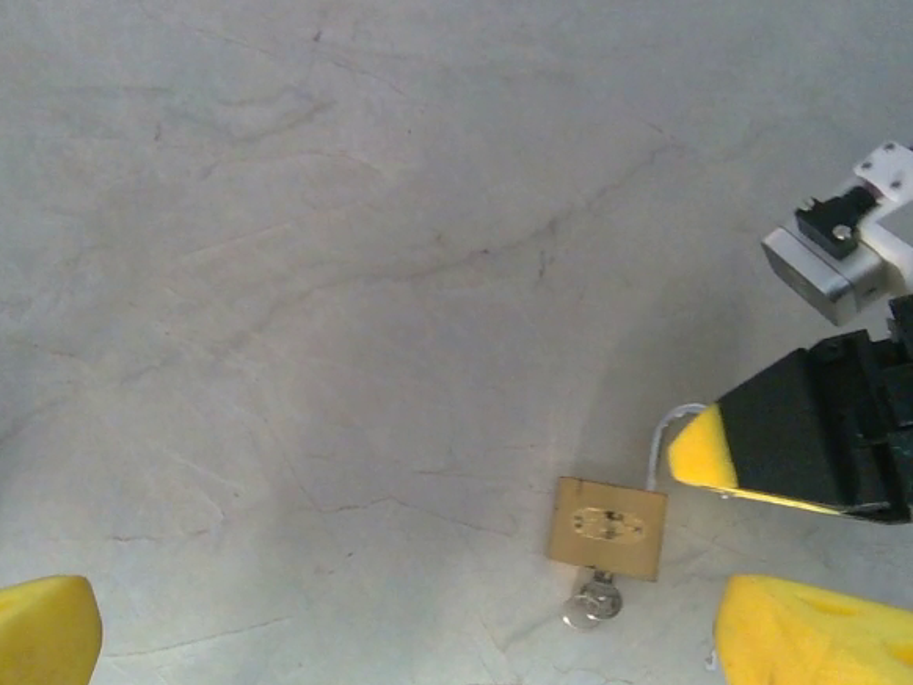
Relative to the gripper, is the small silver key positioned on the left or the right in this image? right
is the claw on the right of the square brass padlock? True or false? false
